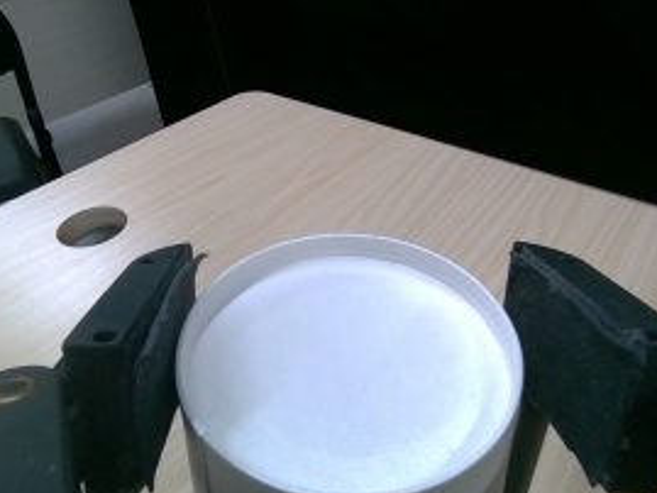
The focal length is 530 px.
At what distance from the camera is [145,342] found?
0.243ft

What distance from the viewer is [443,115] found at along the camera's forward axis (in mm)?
1105

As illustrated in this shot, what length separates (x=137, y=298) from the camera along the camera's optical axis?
0.08 m

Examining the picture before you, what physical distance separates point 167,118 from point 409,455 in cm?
146.0

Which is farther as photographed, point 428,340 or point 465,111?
point 465,111

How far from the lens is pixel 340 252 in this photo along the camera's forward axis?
0.10 m

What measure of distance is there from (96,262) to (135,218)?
0.169 ft

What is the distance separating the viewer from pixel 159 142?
47.4 cm

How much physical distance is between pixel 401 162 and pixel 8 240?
0.989 ft

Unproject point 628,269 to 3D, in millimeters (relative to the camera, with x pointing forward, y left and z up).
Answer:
(327, -180, -14)

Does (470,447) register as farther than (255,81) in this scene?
No

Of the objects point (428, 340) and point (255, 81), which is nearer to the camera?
point (428, 340)

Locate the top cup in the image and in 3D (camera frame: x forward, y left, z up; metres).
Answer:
(348,381), at (0.081, -0.003, -0.021)

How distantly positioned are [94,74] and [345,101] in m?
0.78

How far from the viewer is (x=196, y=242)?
0.36m

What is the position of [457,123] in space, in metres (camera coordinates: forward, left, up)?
(1.092, -0.260, 0.251)

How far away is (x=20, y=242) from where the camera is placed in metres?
0.36

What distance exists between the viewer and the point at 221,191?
40.5cm
